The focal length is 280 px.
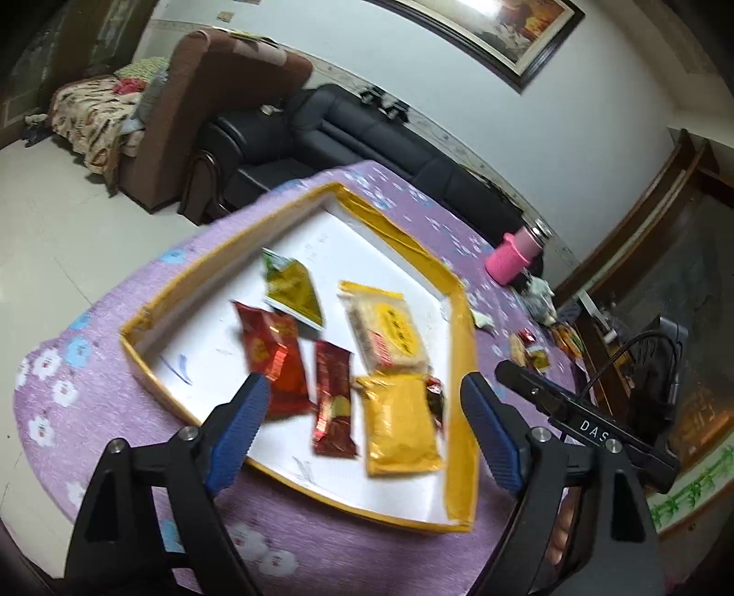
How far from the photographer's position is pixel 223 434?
7.2cm

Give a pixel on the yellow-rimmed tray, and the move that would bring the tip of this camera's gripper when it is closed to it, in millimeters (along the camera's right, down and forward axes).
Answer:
[461, 321], offset (117, -12, 194)

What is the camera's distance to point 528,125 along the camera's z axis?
4.216 feet

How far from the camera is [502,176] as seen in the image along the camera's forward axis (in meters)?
1.523

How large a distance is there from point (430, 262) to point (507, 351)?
8.16 inches

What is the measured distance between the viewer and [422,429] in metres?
0.179

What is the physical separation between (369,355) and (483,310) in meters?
0.313

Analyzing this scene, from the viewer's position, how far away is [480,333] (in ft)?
1.321

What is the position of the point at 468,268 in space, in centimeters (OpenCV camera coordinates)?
(21.8, -7.1, 56.0)

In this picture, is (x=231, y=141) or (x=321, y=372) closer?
(x=321, y=372)

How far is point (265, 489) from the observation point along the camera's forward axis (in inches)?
4.71

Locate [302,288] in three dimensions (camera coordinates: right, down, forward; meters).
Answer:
(-0.044, -0.010, 0.198)

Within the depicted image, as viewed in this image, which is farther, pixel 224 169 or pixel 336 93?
pixel 336 93

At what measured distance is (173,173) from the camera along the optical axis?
1.002 metres

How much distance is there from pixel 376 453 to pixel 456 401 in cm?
11.0

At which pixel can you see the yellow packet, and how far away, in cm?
(401, 426), 17.5 cm

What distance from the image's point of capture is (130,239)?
91.7 centimetres

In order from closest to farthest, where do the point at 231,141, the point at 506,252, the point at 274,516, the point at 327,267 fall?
the point at 274,516 < the point at 327,267 < the point at 506,252 < the point at 231,141

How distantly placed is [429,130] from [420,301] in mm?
1567
